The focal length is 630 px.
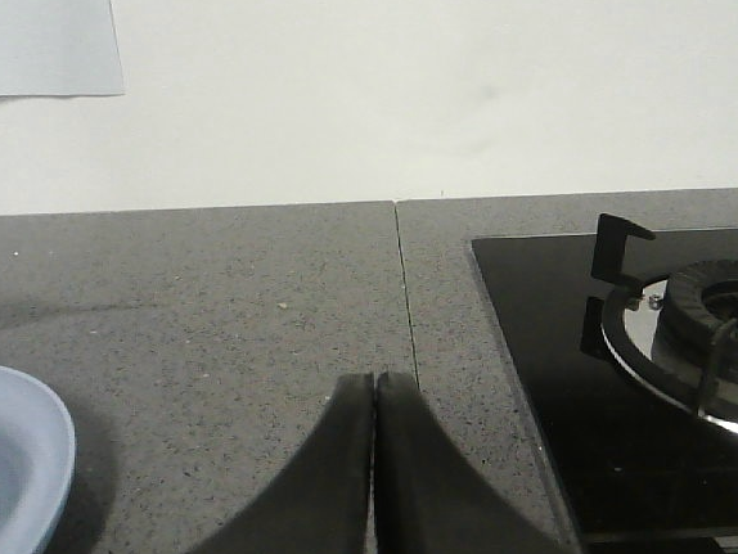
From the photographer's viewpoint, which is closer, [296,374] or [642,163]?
[296,374]

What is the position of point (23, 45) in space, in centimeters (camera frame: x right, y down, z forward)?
(-30.6, -20.6, 56.7)

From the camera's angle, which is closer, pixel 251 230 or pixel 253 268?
pixel 253 268

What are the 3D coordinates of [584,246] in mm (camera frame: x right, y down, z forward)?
(179, -25, 526)

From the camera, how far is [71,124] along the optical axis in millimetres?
605

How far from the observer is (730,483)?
0.300m

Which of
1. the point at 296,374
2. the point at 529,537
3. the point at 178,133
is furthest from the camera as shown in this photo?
the point at 178,133

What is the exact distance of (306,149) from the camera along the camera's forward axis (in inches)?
24.42

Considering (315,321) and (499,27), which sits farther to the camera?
(499,27)

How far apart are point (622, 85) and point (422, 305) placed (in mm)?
314

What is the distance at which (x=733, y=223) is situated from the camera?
1.841ft

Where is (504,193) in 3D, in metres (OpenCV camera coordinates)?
(0.138, -0.085, 0.641)

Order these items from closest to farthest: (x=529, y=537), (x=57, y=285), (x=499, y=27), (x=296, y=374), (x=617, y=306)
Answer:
(x=529, y=537)
(x=296, y=374)
(x=617, y=306)
(x=57, y=285)
(x=499, y=27)

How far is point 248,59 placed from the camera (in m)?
0.580

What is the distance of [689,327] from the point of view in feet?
1.201

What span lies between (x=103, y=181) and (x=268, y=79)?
0.643 ft

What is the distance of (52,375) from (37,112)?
0.313 metres

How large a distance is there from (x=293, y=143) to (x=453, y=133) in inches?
6.12

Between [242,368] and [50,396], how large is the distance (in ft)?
0.353

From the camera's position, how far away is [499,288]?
47.3 centimetres

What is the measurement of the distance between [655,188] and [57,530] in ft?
1.919

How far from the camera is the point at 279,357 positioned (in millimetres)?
408

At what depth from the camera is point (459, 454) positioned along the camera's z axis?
8.7 cm
